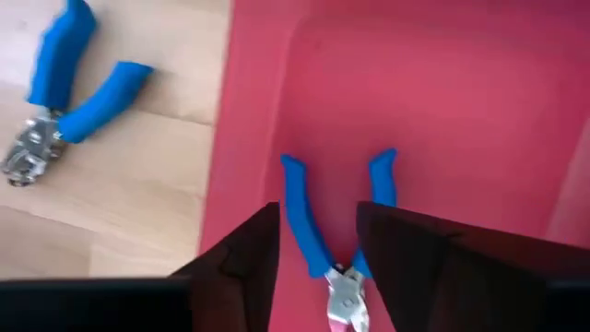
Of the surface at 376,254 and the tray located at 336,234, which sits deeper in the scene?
tray located at 336,234
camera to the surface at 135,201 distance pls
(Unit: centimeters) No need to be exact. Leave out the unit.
21
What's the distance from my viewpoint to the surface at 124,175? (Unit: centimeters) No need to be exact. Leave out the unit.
21
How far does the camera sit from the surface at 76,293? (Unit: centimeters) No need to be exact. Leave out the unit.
3
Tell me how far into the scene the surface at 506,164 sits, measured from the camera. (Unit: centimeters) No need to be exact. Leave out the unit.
16
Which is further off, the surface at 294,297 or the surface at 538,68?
surface at 294,297
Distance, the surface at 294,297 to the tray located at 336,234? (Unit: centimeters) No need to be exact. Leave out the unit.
5
